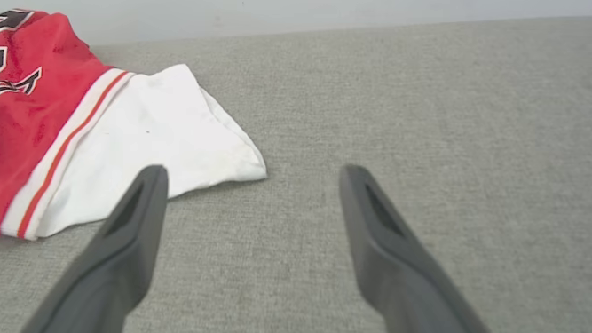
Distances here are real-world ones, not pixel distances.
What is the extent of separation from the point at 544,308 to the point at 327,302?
0.256 feet

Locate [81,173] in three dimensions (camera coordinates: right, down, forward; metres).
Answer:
(-0.119, 0.004, 0.230)

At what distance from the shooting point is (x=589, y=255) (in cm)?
18.2

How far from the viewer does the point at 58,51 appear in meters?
0.32

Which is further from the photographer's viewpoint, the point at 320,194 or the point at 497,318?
the point at 320,194

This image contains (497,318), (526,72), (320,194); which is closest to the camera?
(497,318)

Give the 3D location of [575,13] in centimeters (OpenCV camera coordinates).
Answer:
(33.5, -18.4, 54.2)

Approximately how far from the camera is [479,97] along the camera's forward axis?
0.27 meters

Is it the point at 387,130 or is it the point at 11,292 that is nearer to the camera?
the point at 11,292

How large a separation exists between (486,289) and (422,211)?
0.139 feet

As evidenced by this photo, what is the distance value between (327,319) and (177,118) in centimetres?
15.7

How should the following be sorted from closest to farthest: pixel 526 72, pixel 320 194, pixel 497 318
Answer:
pixel 497 318 < pixel 320 194 < pixel 526 72

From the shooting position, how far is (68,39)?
325mm

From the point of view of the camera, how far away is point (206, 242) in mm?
193

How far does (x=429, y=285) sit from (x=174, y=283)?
128 mm

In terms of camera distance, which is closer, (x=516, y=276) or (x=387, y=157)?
(x=516, y=276)

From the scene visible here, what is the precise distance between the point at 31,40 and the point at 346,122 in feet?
0.91

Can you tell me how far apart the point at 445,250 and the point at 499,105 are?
0.384 feet

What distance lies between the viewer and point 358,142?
0.24 metres

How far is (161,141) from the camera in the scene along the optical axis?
0.25 m

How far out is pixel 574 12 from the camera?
0.54 m

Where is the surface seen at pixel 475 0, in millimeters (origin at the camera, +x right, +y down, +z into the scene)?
(216, -201, 538)

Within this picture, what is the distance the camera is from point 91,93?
0.28 m
